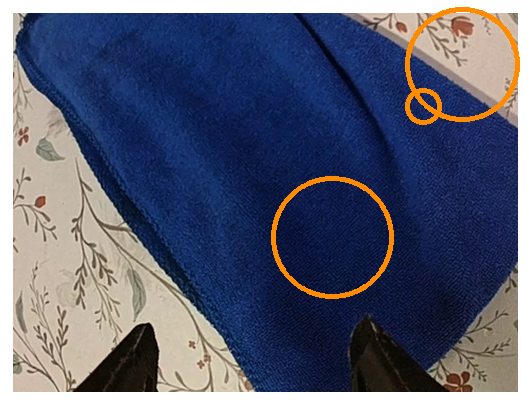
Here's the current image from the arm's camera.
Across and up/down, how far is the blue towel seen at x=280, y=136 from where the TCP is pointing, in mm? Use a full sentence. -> The sideways and vertical offset from the gripper's axis to the blue towel seen at x=280, y=136 is 11 mm to the right and 32 mm up.
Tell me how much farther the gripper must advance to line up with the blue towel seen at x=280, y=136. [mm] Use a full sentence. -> The remaining forward travel before the fingers are even with the blue towel seen at x=280, y=136 is 75 mm.
